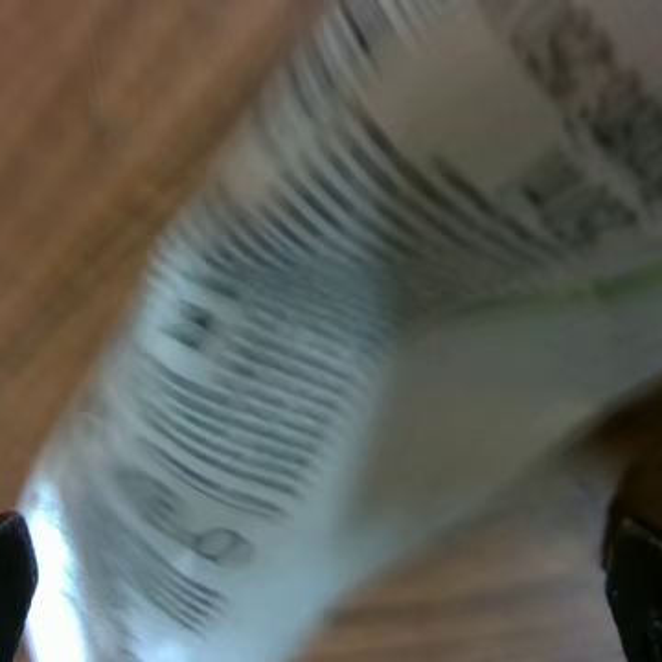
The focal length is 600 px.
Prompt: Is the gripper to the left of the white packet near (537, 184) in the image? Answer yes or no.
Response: Yes.

